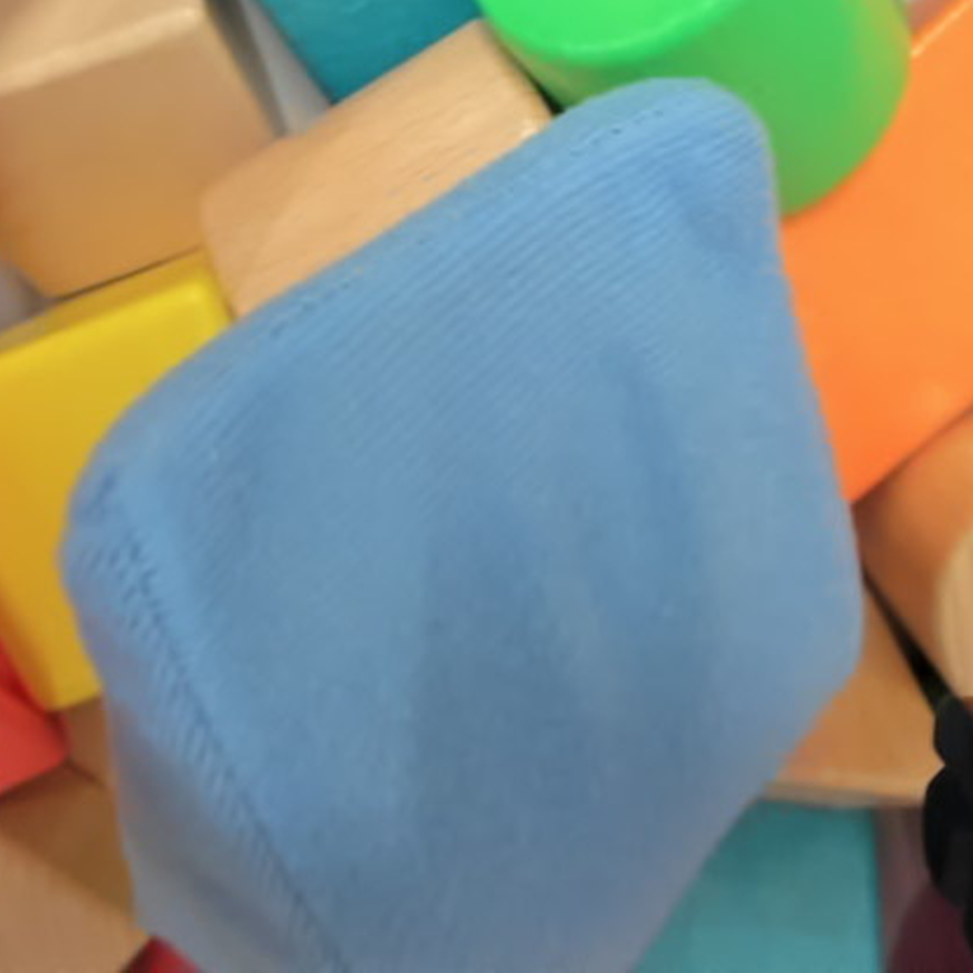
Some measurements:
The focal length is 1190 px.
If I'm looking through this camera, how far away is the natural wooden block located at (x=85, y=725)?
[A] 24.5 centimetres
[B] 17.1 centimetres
B
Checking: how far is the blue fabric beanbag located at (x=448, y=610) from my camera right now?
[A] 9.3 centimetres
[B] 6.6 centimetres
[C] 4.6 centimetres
A
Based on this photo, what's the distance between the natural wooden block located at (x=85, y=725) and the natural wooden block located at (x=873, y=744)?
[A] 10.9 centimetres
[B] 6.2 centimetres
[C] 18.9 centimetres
A
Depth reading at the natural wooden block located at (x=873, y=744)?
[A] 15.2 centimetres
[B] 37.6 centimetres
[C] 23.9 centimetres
A
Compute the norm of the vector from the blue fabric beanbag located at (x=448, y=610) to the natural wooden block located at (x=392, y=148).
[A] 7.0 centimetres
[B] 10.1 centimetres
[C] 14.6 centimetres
A
